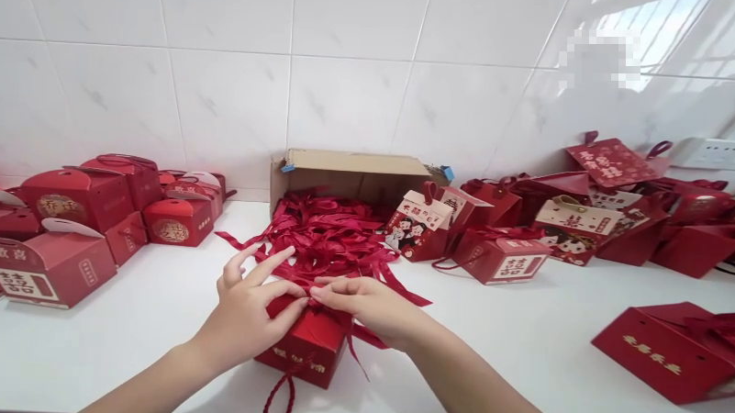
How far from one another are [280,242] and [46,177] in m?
0.374

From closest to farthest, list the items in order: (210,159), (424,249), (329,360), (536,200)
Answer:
(329,360)
(424,249)
(210,159)
(536,200)

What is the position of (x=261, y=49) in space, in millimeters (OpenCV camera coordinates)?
(-215, -426, 564)

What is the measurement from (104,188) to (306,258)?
1.145ft

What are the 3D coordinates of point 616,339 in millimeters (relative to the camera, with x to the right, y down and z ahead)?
(300, 219, 435)

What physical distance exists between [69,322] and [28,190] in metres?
0.243

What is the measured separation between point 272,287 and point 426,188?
1.278 feet

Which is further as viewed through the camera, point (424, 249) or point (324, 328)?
point (424, 249)

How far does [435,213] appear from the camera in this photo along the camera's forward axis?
0.567m

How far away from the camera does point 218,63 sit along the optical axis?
1.844ft

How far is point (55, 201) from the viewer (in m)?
0.318

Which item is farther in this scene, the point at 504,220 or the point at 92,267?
the point at 504,220

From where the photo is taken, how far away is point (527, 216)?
0.888m

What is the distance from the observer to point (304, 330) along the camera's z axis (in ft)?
0.885

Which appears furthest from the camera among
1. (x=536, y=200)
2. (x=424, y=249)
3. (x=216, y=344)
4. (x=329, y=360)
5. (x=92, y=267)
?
(x=536, y=200)

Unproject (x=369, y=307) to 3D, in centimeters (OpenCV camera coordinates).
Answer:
(0.0, 11.8, 26.1)

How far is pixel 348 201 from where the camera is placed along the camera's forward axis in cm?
68.0

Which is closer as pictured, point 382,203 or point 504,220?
point 504,220

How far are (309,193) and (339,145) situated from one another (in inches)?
6.76

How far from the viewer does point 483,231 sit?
1.857ft

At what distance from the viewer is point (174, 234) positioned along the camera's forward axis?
479 mm

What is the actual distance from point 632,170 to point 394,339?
799 mm

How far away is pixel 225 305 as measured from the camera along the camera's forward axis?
245mm
